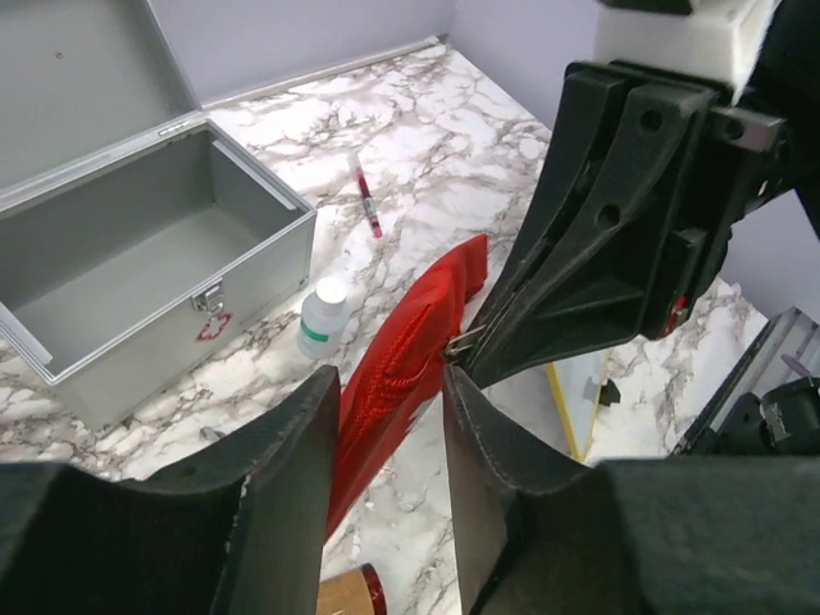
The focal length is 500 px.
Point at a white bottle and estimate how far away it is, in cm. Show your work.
Location: (326, 313)
Edge pixels: (302, 310), (345, 326)
Apparent size = sqrt((345 - 302)^2 + (326 - 310)^2) = 46 px
True size ≈ 4.3 cm
Depth = focal length * true size / apparent size = 500 * 4.3 / 46 = 46.7 cm
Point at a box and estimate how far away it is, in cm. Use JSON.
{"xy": [151, 237], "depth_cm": 54.2}
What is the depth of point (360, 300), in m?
0.57
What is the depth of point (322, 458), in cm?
11.8
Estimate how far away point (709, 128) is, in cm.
16.6
